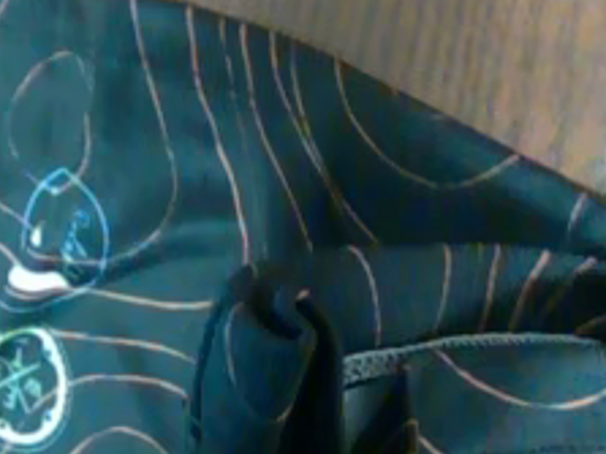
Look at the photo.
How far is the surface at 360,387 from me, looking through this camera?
18 cm

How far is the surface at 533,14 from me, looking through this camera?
19 cm

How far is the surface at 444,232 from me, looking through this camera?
19 cm

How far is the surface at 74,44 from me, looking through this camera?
24 cm

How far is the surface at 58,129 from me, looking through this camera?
24 cm

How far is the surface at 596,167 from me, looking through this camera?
18 cm

